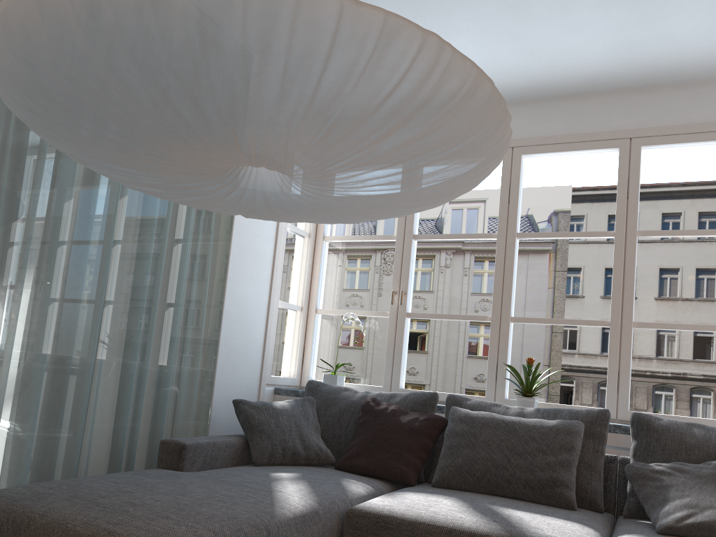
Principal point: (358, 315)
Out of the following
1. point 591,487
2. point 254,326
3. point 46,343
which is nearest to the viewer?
point 46,343

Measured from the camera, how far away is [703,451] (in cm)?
269

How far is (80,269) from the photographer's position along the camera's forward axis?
105 inches

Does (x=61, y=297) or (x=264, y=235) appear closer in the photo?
(x=61, y=297)

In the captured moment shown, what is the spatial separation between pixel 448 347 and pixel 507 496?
5970 centimetres

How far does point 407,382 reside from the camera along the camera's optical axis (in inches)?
2489

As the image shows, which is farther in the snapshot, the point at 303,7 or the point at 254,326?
the point at 254,326

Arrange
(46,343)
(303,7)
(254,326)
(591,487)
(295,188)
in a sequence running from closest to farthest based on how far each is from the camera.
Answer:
(303,7) < (295,188) < (46,343) < (591,487) < (254,326)

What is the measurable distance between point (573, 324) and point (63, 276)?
2.73 m

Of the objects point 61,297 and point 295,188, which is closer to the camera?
point 295,188

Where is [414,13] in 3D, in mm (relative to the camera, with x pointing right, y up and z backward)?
(291, 1538, -3156)

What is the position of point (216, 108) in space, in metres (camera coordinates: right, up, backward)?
(-0.31, 0.46, -1.37)

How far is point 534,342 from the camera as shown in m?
57.8

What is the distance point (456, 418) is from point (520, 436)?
34 centimetres

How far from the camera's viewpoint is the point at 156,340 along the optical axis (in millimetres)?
3101

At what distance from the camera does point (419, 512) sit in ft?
7.88

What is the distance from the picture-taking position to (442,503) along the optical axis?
256 centimetres

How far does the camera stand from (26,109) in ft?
5.25

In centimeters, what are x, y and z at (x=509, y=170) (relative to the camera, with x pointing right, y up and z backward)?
(96, 92, -393)

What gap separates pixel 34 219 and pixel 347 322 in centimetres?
209

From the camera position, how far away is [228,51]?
123 centimetres

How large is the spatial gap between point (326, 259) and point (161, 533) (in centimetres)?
4070

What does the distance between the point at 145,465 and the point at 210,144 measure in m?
2.04
